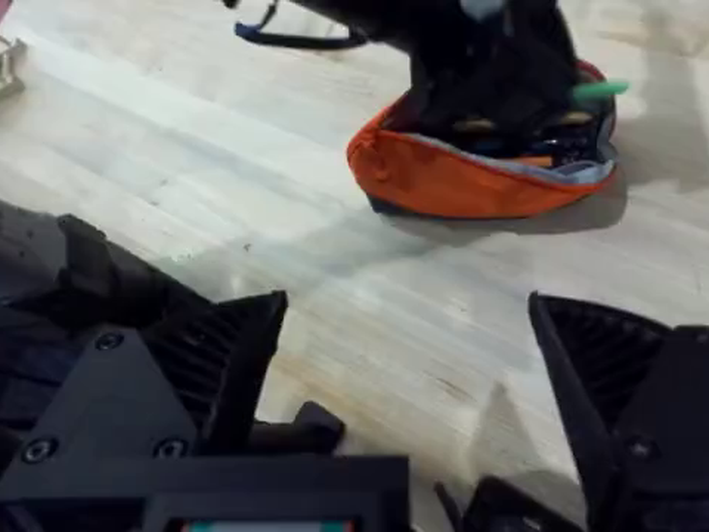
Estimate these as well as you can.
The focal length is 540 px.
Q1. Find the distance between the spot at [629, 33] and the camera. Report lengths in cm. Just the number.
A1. 45.5

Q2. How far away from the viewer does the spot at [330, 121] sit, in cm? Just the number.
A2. 56.8

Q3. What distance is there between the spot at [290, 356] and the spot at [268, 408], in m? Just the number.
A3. 0.052

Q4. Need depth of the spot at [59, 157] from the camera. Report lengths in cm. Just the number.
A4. 73.5

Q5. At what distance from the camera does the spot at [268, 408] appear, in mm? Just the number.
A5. 520

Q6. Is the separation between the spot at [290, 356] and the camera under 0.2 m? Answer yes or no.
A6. no

